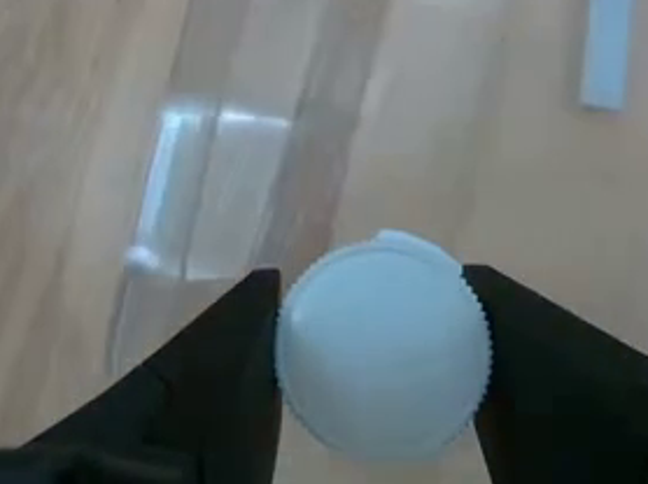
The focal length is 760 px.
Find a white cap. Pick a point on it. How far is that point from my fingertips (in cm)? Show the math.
Where the fingertips would meet: pixel (368, 303), depth ≈ 11.0 cm
White cap: pixel (381, 326), depth ≈ 8.7 cm
Ahead = object depth - fingertip depth = 8.7 - 11.0 = -2.3 cm
Right of the fingertips ≈ -0.1 cm
Down from the fingertips ≈ -0.1 cm
Distance = sqrt(ahead^2 + right^2 + down^2) = sqrt((-2.3)^2 + (-0.1)^2 + (-0.1)^2) = 2.3 cm
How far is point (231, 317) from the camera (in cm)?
8.7
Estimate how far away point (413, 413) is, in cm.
8.6
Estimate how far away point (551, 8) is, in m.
0.17
